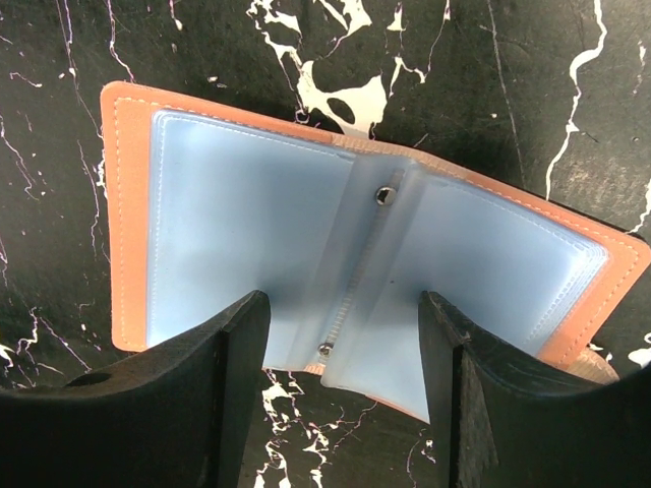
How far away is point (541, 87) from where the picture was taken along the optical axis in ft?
0.37

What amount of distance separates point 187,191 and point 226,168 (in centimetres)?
1.7

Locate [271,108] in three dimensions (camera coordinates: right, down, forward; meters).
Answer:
(-0.017, -0.042, 0.140)

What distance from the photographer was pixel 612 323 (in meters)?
0.14

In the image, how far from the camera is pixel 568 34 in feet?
0.34

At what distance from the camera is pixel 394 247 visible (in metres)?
0.14

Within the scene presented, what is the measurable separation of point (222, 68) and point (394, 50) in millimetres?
54

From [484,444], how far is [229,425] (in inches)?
2.37

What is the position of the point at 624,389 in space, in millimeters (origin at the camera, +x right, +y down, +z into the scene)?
(27, 13, 37)

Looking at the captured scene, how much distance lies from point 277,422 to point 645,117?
194 millimetres

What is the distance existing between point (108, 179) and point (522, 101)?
0.13m

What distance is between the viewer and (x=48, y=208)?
0.20 metres

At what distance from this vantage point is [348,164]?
0.13 m

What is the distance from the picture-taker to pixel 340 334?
0.17 meters

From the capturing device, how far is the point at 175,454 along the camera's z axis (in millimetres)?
75

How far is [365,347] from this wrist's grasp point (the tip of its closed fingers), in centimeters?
3.1

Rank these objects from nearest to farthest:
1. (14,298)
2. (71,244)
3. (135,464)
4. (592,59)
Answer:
(135,464)
(592,59)
(71,244)
(14,298)

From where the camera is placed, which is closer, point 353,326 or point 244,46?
point 244,46

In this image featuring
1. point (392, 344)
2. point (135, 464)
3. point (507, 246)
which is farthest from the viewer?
point (392, 344)

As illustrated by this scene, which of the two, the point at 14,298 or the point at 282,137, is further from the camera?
the point at 14,298

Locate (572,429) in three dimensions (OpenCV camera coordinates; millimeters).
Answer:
(27, 21, 46)

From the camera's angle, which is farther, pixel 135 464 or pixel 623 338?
pixel 623 338

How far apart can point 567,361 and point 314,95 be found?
122mm

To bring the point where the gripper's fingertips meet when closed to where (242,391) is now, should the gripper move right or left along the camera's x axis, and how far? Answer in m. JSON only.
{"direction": "left", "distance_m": 0.026}

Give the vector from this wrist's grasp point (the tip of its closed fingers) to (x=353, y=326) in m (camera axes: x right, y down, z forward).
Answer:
(0.005, 0.012, 0.018)

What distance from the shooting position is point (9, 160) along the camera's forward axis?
19.0 cm

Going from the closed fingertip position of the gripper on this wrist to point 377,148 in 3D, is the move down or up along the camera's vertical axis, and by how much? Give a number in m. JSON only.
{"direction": "up", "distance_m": 0.048}
